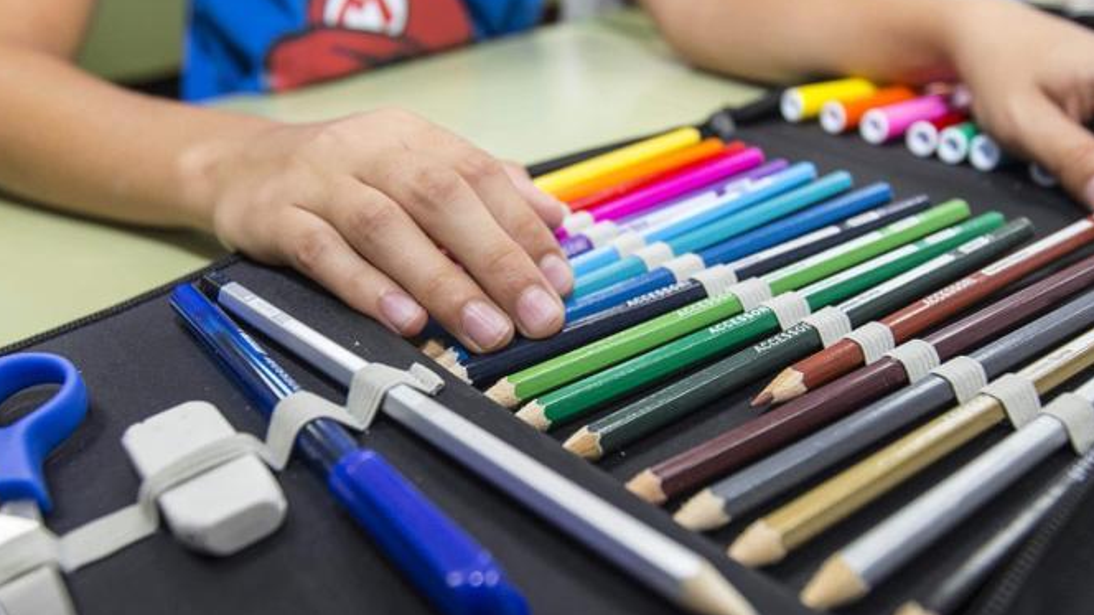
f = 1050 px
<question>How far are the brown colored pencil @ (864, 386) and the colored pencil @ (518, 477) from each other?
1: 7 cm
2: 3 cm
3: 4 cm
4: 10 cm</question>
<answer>4</answer>
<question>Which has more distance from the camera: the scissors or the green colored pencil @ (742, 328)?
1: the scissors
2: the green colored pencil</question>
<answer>2</answer>
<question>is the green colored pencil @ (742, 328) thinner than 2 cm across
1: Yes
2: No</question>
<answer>1</answer>
